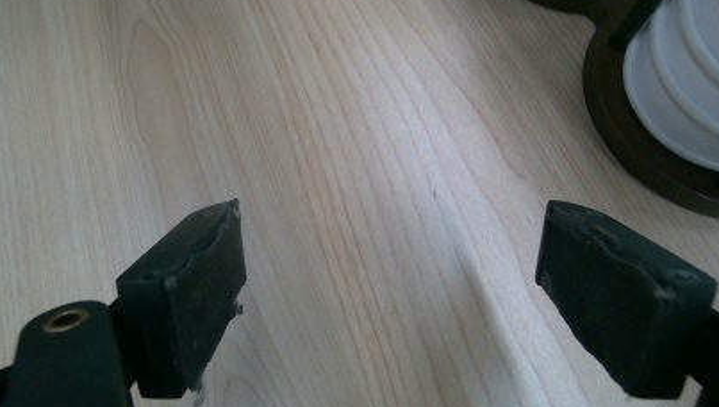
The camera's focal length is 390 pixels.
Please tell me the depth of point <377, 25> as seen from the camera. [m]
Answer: About 0.177 m.
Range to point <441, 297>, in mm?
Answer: I'd say 141 mm.
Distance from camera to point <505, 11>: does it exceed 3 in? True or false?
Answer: True
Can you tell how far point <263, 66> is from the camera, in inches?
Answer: It's about 6.9 in away.
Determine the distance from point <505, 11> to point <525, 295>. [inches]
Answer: About 4.9 in apart.
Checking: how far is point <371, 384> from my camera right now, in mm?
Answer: Depth: 134 mm.
